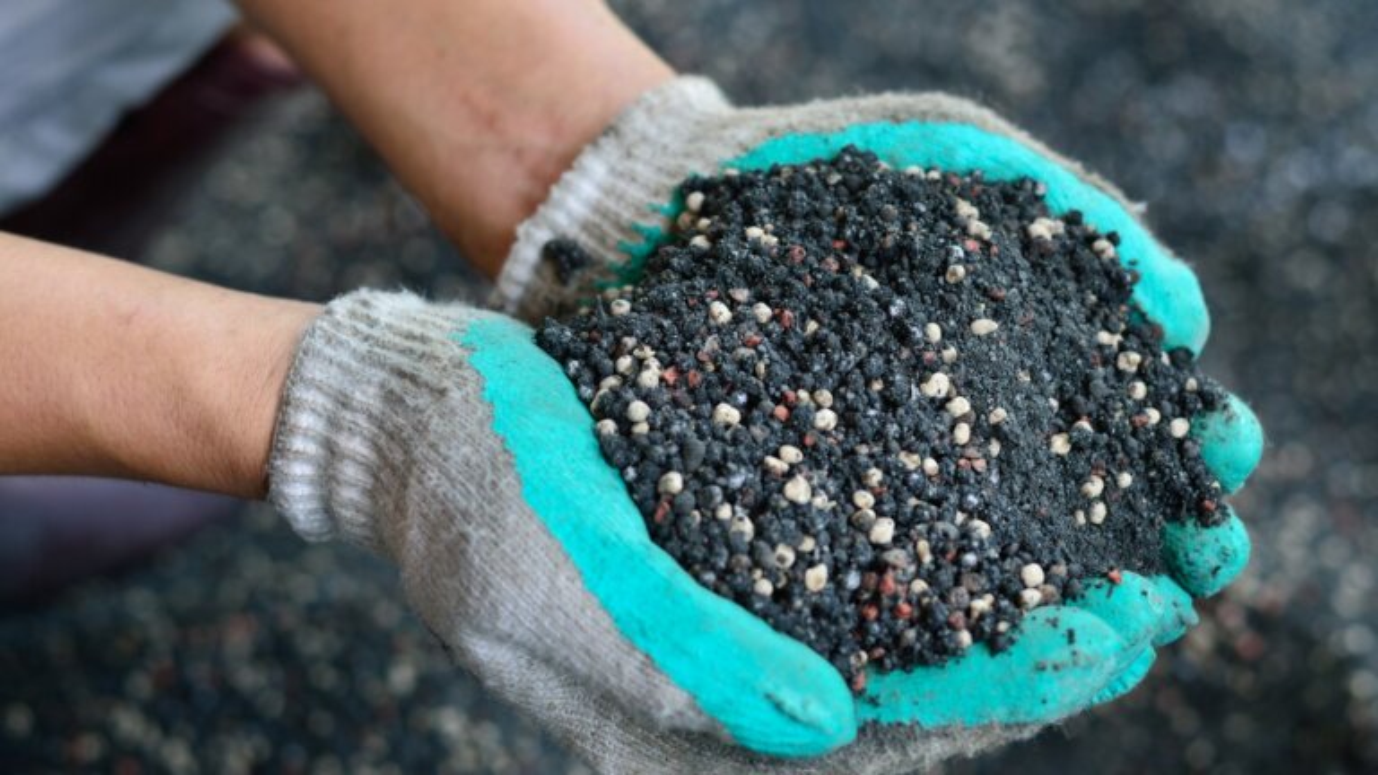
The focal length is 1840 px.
How far back from the lens is the knitted glove cuff seen at (357, 411)?
A. 151.3 cm
B. 49.8 cm
C. 86.8 cm
B

In the real world, how long is the knitted glove cuff seen at (357, 411)?
A. 11.1 cm
B. 7.2 cm
B

